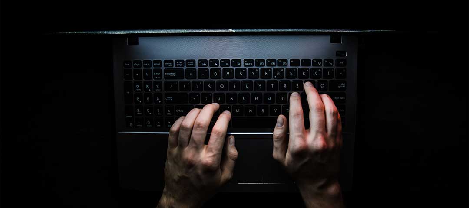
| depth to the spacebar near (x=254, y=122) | 40.1cm |
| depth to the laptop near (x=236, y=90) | 39.8cm |
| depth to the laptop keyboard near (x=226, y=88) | 39.9cm |
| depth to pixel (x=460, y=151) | 42.4cm |
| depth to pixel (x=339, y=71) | 39.0cm |
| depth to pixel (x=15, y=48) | 42.5cm |
